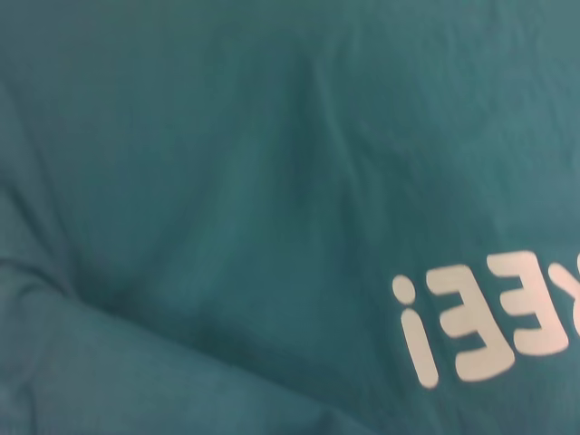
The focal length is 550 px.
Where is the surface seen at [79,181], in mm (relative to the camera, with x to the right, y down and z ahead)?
(-89, -17, 243)

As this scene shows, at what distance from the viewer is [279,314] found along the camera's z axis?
24.4 cm

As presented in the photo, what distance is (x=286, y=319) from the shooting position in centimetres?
24.4

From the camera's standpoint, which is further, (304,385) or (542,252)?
(542,252)

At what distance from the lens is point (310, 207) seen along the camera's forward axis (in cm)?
27.4

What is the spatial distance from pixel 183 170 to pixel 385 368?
0.427 ft

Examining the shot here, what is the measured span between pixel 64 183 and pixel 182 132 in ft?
0.199

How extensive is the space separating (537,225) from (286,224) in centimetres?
15.3

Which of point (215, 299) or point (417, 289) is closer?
point (215, 299)

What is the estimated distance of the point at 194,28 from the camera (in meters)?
0.303

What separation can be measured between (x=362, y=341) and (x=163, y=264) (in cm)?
9.5

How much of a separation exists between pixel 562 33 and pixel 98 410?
0.403 meters

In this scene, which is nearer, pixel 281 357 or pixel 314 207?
pixel 281 357

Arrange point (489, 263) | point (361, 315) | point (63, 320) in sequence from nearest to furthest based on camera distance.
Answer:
point (63, 320) → point (361, 315) → point (489, 263)

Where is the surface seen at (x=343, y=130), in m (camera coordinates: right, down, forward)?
(0.032, -0.050, 0.304)

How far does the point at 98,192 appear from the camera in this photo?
243 mm

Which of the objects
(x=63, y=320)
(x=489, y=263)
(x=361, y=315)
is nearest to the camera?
(x=63, y=320)

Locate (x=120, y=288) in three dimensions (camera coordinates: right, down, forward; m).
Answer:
(-0.067, 0.028, 0.226)

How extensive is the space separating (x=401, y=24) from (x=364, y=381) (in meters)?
0.233

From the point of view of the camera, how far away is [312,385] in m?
0.234

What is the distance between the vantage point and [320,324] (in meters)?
0.248

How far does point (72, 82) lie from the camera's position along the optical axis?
0.264 metres

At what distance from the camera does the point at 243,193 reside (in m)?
0.266
